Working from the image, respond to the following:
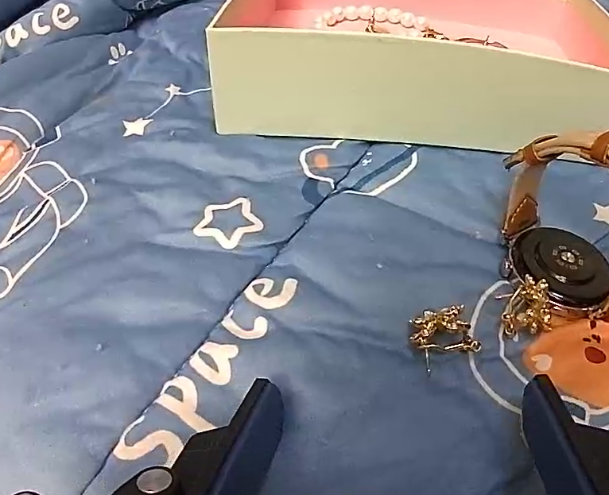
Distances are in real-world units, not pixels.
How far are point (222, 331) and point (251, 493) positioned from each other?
0.05m

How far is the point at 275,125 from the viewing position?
198mm

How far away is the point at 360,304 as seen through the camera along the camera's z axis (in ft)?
0.47

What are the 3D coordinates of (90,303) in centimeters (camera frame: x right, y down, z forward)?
(-6.6, 1.6, 13.8)

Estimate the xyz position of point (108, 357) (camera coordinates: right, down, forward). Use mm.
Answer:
(-56, 30, 127)

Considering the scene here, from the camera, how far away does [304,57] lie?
174mm

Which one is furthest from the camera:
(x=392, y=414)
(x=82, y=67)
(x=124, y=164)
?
(x=82, y=67)

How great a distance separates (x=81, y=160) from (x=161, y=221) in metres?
0.05

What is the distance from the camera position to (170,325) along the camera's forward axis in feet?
0.45

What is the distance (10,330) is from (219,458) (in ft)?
0.29

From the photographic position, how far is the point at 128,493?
0.07 metres

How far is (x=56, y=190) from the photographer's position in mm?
168

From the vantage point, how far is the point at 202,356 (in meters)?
0.13

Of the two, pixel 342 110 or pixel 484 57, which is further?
pixel 342 110

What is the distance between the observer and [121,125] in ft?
0.65

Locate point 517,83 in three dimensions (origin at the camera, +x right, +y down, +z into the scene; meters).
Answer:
(0.081, -0.065, 0.170)

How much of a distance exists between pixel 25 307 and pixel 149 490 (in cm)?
8.8

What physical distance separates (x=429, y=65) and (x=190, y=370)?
0.440 feet

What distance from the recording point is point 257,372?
127mm

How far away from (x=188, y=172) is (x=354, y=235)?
68 millimetres

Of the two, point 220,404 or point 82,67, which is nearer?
point 220,404

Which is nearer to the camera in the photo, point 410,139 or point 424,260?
point 424,260

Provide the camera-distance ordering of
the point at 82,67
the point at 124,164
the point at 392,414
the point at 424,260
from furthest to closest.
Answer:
the point at 82,67 → the point at 124,164 → the point at 424,260 → the point at 392,414
